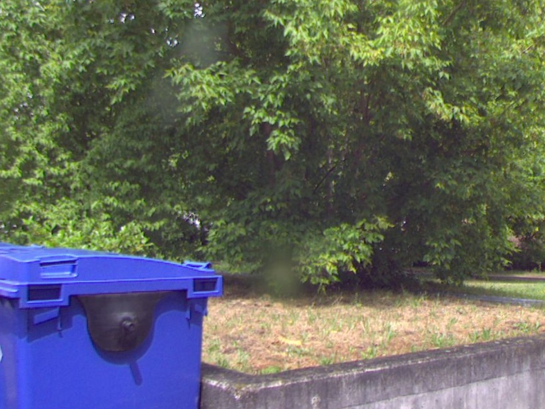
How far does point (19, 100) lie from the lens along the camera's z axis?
28.3ft

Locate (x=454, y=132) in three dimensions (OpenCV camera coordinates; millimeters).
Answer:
(2147, -812, 8093)

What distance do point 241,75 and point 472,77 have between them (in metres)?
2.89

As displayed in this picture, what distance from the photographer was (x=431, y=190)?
27.2ft

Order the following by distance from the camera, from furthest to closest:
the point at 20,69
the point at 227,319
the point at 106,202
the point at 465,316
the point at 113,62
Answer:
the point at 20,69
the point at 106,202
the point at 113,62
the point at 465,316
the point at 227,319

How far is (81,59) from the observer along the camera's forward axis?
682 centimetres

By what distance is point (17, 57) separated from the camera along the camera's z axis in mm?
8815

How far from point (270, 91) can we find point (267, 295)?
7.28 feet

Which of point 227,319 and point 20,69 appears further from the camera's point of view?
point 20,69

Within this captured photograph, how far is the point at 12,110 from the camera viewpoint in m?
8.87

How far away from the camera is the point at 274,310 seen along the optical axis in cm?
640

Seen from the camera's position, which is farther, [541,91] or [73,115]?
[73,115]

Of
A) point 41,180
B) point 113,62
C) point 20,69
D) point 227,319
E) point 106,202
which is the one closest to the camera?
point 227,319

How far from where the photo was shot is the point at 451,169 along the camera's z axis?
25.6 feet

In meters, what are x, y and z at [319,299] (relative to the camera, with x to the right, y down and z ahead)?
(0.52, 1.00, 7.46)

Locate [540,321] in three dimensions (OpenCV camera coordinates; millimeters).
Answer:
(2289, 963, 5795)

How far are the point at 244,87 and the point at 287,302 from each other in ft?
6.86

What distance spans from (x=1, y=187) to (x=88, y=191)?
1517 millimetres

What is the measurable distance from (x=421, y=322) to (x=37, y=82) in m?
5.91

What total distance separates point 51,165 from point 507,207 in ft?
20.5

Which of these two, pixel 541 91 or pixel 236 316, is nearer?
pixel 236 316

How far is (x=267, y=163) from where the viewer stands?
8.18 m

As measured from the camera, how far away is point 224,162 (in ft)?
31.0
